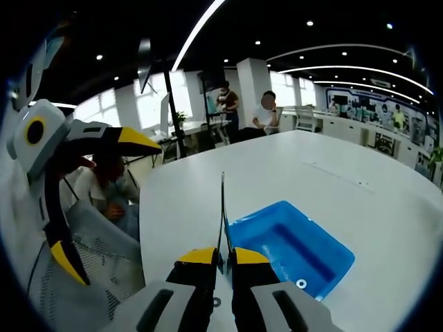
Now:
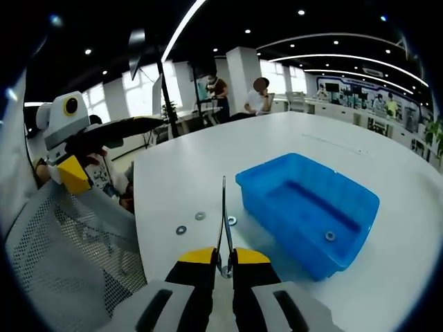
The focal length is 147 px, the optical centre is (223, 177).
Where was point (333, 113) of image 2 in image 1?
[341, 129]
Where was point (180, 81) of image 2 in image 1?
[190, 92]
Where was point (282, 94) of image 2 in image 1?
[291, 106]
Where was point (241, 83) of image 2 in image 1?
[251, 96]
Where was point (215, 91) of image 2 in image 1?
[226, 103]
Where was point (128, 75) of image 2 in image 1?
[139, 83]
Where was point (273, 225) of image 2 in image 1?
hidden
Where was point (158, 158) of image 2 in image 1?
[163, 183]
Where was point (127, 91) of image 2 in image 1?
[138, 98]
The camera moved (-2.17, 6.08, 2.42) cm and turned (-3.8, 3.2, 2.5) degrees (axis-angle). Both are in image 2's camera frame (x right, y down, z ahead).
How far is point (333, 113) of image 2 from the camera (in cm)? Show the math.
In image 1: (341, 129)
Lens distortion: too large to triangulate
Depth by eye ~ 175.3 cm
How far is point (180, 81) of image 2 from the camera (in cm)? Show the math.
In image 1: (190, 92)
Lens distortion: too large to triangulate
Depth by eye ~ 353.2 cm
